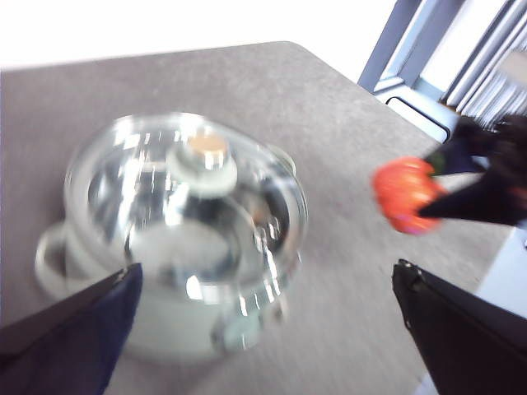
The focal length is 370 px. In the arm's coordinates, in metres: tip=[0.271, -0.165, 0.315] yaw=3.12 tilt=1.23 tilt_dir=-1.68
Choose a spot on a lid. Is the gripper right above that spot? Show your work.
Lid: at (193, 225)
Spot straight below the gripper: below the image
Gap right in the image ≈ -0.037 m
Gap up in the image ≈ 0.281 m
Image right, in the arm's axes = (cos(yaw), sin(yaw)) = (cos(3.12), sin(3.12)) = (-1.000, 0.022)
Image up, in the arm's axes = (-sin(yaw), cos(yaw)) = (-0.022, -1.000)
Move = gap right × image right + gap up × image up = -0.037 × (-1.000, 0.022) + 0.281 × (-0.022, -1.000) = (0.031, -0.282) m
New position = tip + move = (0.271, -0.165) + (0.031, -0.282) = (0.302, -0.447) m
Distance to move = √(0.031² + (-0.282)²) = 0.284 m
Lined up (within 0.02 m)? 0.284 ≥ 0.02, so no
